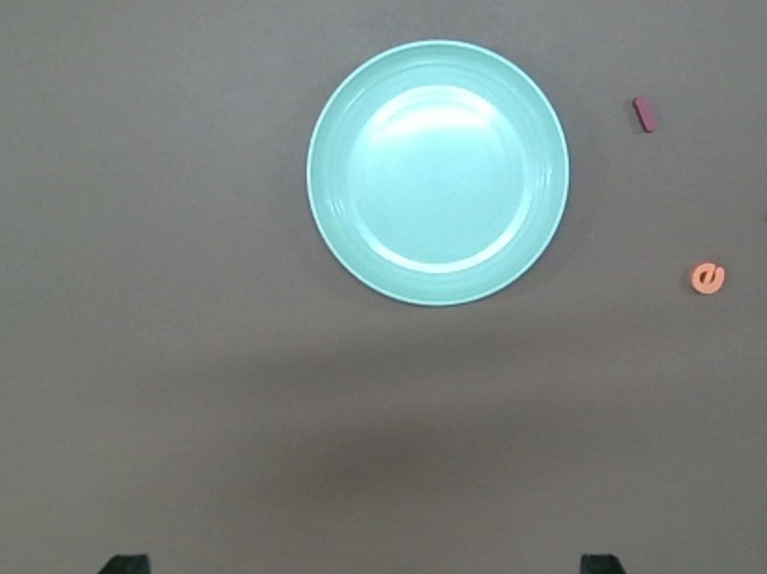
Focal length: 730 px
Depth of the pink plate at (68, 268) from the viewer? not in view
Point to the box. no box in this image
